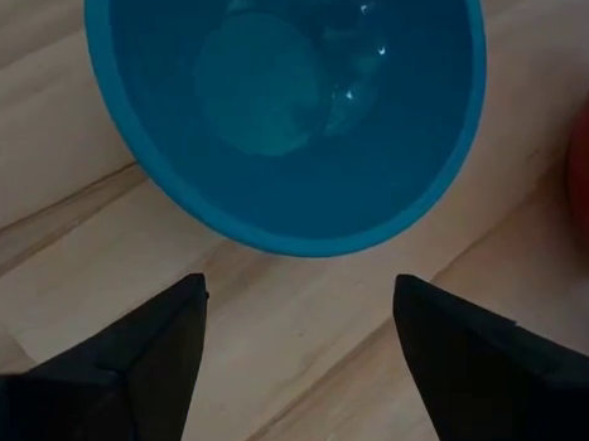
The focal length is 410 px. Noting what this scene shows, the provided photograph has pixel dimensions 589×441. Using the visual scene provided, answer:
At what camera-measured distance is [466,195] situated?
10.32 inches

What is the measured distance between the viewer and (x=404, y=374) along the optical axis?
241 mm

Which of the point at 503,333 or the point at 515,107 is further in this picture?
the point at 515,107

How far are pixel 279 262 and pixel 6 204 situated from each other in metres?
0.123

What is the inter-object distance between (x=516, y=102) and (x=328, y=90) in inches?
6.12

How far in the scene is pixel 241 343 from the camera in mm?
199

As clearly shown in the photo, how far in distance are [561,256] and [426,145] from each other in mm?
197

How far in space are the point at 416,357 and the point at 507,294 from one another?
21.1 cm

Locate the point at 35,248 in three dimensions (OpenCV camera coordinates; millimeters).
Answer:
(-107, 12, 163)

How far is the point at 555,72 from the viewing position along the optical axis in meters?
0.296

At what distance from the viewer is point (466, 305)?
0.294ft

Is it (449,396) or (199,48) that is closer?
(449,396)

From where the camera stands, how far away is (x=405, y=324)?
0.101m

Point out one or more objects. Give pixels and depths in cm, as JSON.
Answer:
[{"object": "blue bowl", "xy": [283, 110], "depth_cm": 19.8}]

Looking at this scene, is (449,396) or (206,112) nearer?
(449,396)

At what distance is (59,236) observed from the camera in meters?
0.166

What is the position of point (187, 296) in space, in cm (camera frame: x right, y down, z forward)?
(-2.3, 1.6, 8.7)

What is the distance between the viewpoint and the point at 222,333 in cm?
19.5
